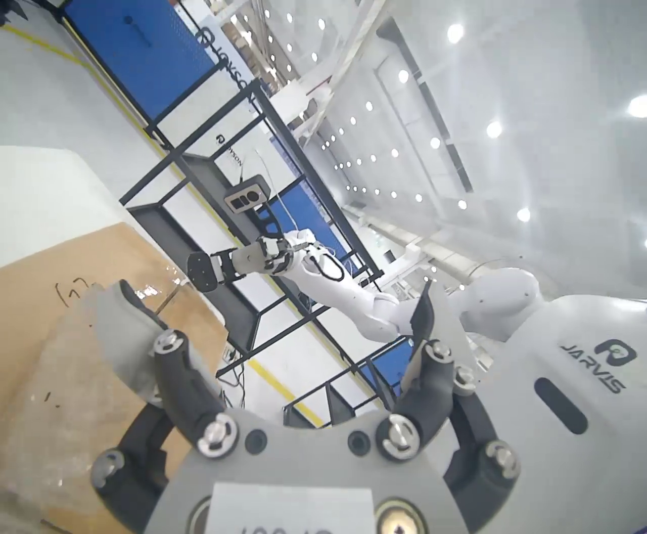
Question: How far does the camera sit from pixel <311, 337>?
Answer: 124.5in

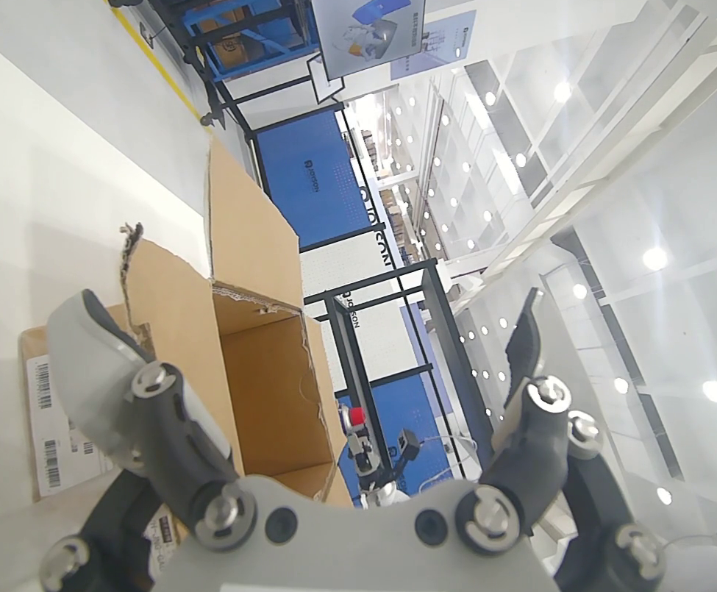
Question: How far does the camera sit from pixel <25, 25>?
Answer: 42.1in

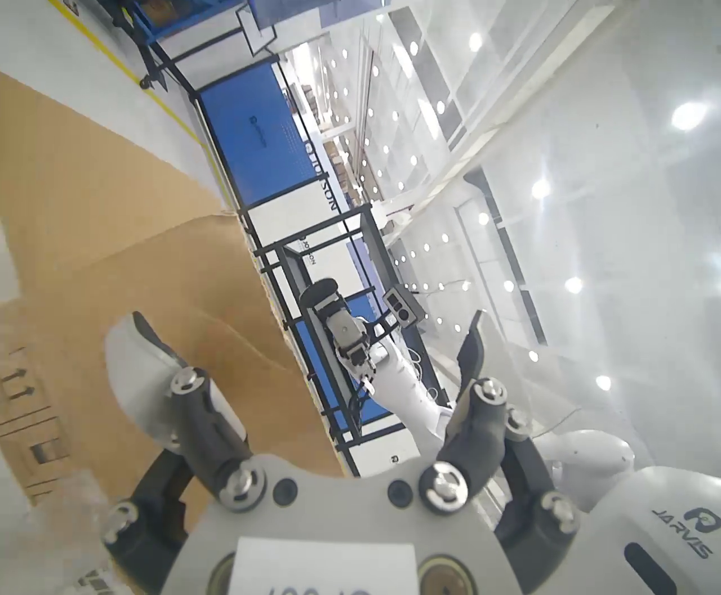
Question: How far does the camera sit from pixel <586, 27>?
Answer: 120.0in

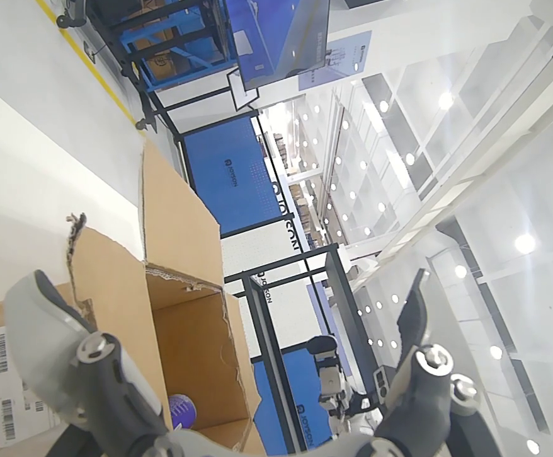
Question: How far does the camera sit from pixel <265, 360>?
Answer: 38.8in

